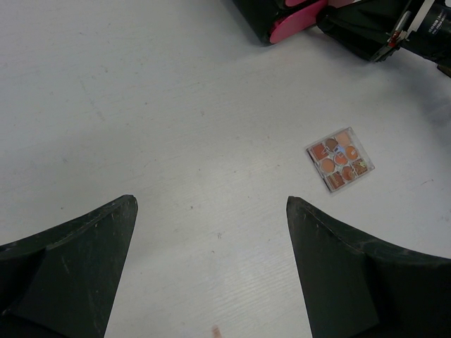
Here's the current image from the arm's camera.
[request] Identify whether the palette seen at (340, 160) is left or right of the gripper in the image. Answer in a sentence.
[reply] Relative to the gripper, the palette seen at (340, 160) is on the right.
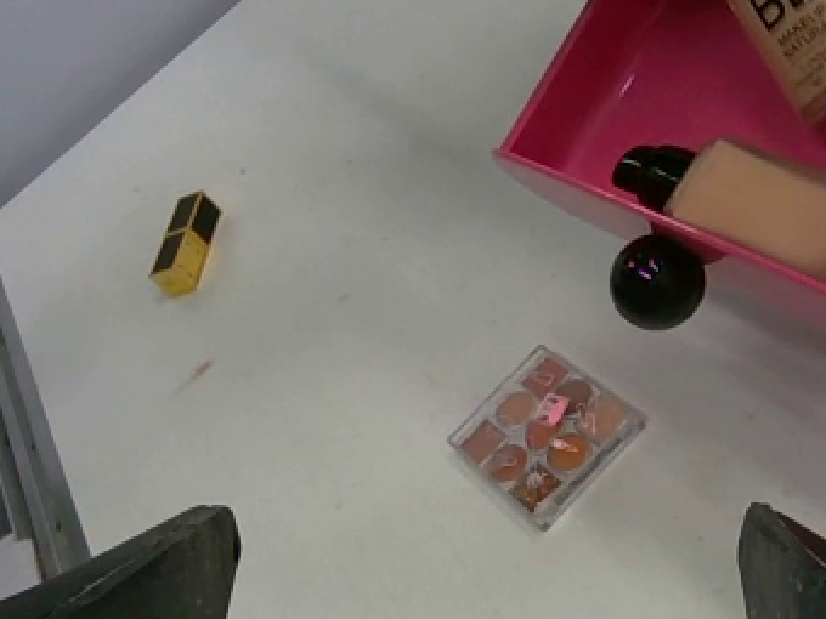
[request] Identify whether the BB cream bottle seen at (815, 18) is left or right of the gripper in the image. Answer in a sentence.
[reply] Relative to the gripper, the BB cream bottle seen at (815, 18) is on the right.
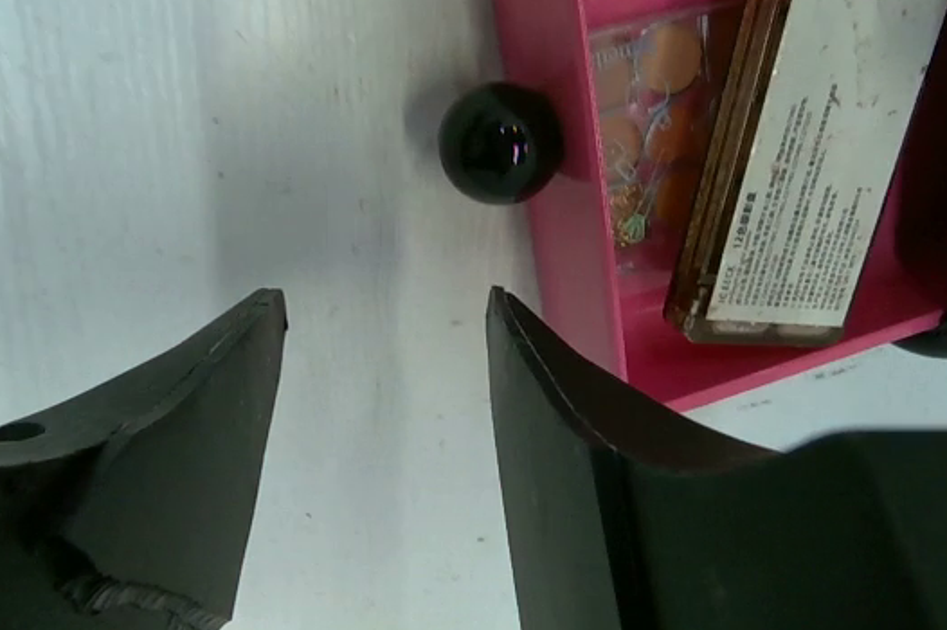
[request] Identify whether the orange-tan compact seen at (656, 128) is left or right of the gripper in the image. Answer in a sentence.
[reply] Relative to the gripper, the orange-tan compact seen at (656, 128) is on the right.
